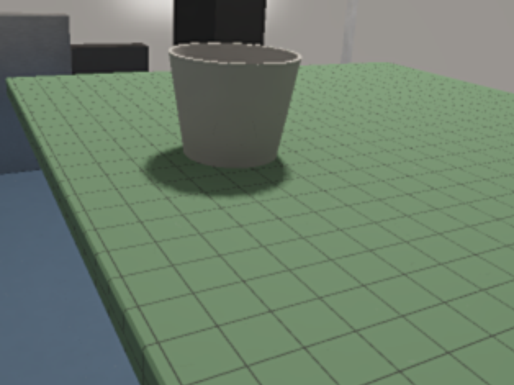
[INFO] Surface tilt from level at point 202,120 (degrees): 80
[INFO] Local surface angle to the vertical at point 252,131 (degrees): 10
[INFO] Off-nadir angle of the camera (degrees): 67
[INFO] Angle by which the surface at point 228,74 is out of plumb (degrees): 9
